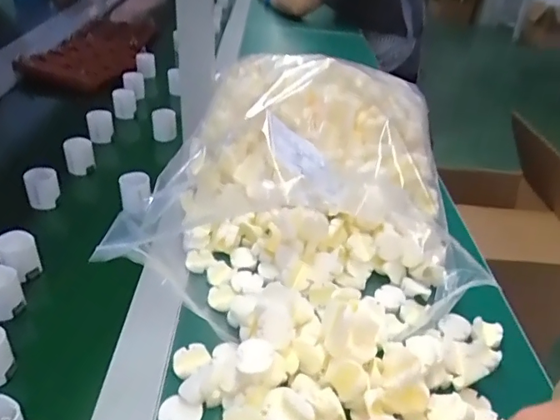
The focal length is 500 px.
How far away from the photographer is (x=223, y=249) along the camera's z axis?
0.479m

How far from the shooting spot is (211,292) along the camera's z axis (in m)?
0.432

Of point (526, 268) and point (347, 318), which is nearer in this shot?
point (347, 318)

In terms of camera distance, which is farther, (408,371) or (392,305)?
(392,305)

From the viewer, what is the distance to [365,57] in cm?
134.3

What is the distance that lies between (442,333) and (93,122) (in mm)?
510

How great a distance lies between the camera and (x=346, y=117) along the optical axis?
535 millimetres

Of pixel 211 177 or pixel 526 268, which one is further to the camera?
pixel 526 268

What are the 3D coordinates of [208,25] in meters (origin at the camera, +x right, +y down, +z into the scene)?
(-0.078, -0.203, 0.559)

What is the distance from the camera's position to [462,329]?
0.414 metres

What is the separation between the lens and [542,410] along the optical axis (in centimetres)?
25.6

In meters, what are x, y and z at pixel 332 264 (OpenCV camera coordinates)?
(0.047, 0.049, 0.446)

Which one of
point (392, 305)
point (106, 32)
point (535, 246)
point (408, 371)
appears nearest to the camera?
point (408, 371)

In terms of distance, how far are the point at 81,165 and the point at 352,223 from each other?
13.07 inches

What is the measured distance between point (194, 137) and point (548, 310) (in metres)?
1.010

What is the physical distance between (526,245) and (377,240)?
0.909 m

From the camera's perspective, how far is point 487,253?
121.7 cm

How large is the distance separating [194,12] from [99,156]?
0.775 ft

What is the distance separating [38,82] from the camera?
839mm

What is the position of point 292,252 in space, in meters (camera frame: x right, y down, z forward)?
(0.011, 0.038, 0.451)

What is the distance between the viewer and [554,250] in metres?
1.227

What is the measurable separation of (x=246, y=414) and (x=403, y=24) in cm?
125.7

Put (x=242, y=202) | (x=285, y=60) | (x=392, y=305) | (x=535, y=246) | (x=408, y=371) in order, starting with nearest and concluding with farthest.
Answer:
(x=408, y=371), (x=392, y=305), (x=242, y=202), (x=285, y=60), (x=535, y=246)
